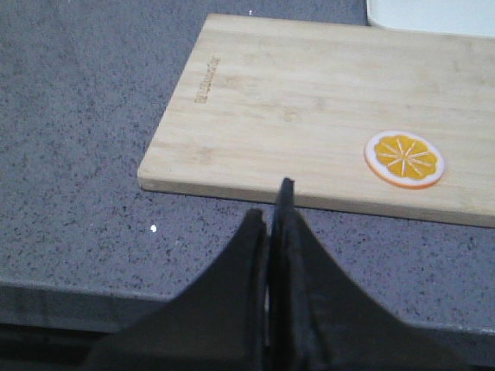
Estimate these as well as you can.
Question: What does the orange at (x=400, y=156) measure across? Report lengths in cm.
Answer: ~5.8 cm

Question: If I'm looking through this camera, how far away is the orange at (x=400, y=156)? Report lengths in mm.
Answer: ~318 mm

